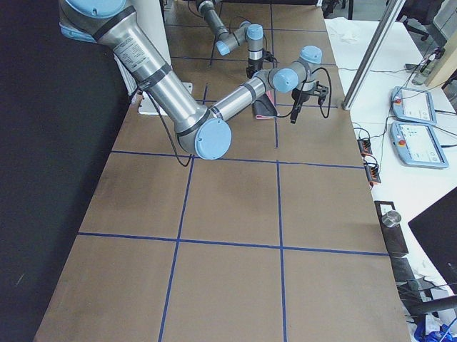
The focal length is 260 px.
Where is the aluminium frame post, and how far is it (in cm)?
(392, 13), 101.9 cm
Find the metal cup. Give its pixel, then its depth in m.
(389, 219), 1.079 m
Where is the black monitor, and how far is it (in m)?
(435, 229), 0.882 m
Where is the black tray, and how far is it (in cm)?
(393, 236), 106.9 cm
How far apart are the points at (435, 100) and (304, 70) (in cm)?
126.5
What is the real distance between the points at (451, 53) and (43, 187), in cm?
216.1
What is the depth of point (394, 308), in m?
0.888
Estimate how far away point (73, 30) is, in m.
0.633
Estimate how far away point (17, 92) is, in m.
0.776
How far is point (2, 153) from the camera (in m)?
0.748
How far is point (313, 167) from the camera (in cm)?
122.2
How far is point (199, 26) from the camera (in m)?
1.963
